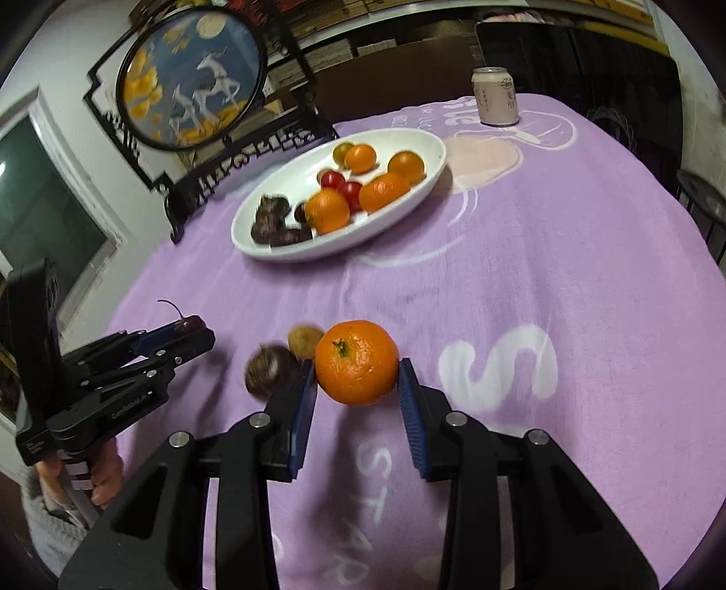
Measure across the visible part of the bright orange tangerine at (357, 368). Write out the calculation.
Physical span ≈ 3.7 cm
Edges: (349, 321), (364, 406)
Apparent span = √((364 - 349)² + (406 - 321)²) = 86 px
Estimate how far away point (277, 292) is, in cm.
24.4
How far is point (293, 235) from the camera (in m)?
0.236
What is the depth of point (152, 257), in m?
0.504
